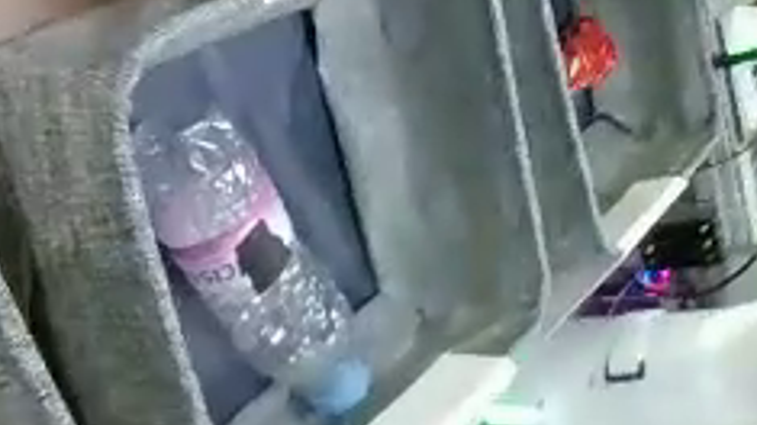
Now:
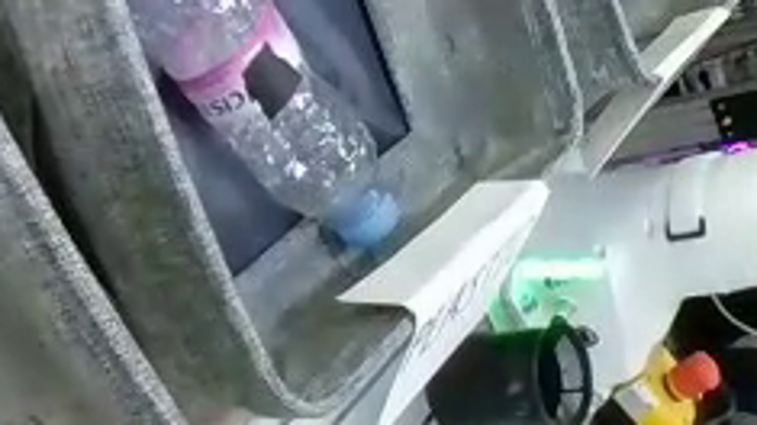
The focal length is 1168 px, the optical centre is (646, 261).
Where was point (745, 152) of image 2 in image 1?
[686, 311]
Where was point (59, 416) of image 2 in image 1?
out of view
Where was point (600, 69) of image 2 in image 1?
[566, 239]
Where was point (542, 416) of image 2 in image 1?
out of view
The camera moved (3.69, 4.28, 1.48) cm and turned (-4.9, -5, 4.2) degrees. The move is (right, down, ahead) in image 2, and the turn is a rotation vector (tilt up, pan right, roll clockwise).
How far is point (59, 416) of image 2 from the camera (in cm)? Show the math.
Match in image 1: out of view, so can't triangulate
Estimated depth ≈ 35.8 cm
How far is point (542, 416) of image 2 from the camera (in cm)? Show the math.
Match in image 1: out of view, so can't triangulate
Estimated depth ≈ 85.5 cm
